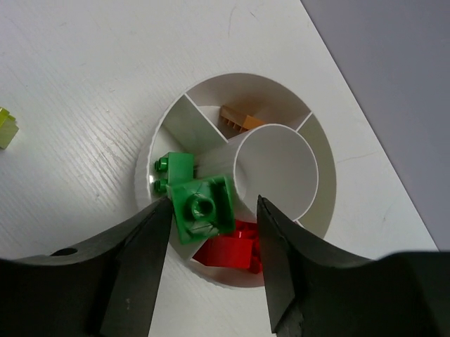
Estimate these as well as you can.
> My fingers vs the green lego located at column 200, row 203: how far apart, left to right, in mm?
My estimate is 5 millimeters to the left.
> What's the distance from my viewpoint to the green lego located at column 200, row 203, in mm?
Maybe 132 millimeters.
